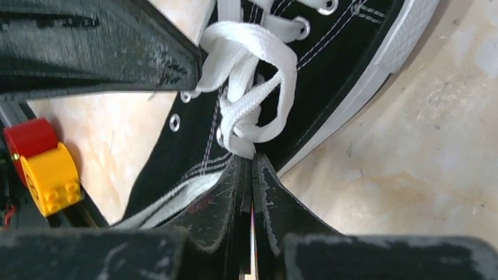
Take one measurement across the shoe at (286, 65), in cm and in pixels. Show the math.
Real size: about 7.3 cm
Edges: (202, 32), (368, 98)
Size in pixels = sqrt((368 - 202)^2 + (98 - 32)^2) = 179 px
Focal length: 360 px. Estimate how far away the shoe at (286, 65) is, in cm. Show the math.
Depth = focal length * real size / size in pixels = 360 * 7.3 / 179 = 14.7 cm
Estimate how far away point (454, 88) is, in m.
0.15
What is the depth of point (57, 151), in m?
0.31
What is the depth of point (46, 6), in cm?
10.3
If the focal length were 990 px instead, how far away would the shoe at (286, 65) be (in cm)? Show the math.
Depth = focal length * real size / size in pixels = 990 * 7.3 / 179 = 40.4 cm
